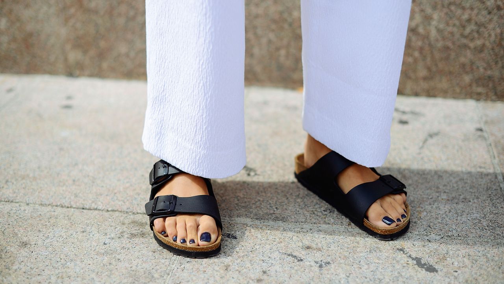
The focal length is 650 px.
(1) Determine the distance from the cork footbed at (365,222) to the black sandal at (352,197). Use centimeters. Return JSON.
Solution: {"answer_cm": 4}
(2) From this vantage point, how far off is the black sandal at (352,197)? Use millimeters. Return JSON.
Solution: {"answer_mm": 959}
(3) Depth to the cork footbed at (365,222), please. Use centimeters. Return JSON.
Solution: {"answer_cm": 94}
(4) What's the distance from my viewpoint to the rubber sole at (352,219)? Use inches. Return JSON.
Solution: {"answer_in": 38}
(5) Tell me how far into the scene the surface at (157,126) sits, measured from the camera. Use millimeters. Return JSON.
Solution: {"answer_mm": 916}
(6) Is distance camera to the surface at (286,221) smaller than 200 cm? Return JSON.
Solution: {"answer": true}
